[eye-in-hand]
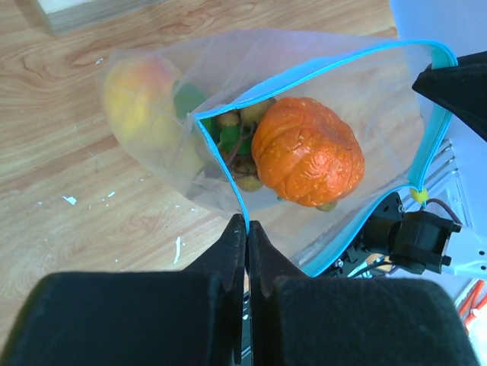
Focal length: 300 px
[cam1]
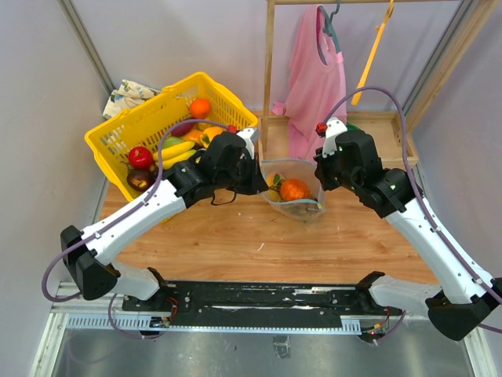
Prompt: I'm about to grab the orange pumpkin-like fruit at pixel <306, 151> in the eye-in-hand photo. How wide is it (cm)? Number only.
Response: 7.5

